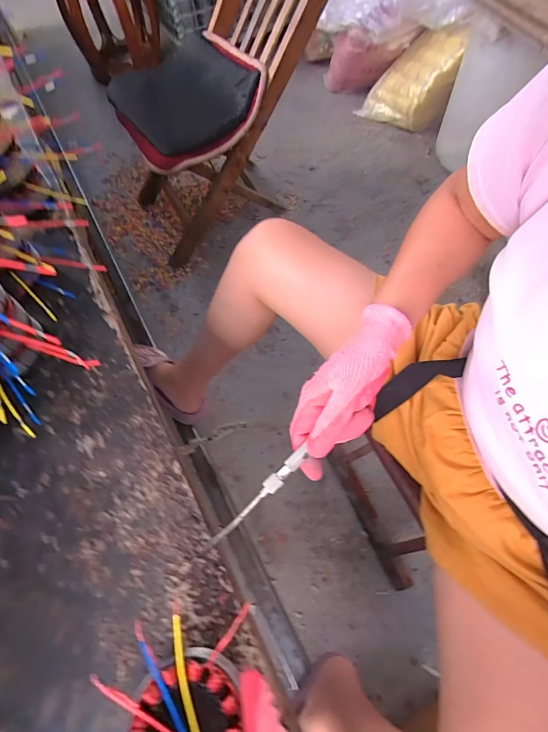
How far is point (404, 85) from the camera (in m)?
1.236
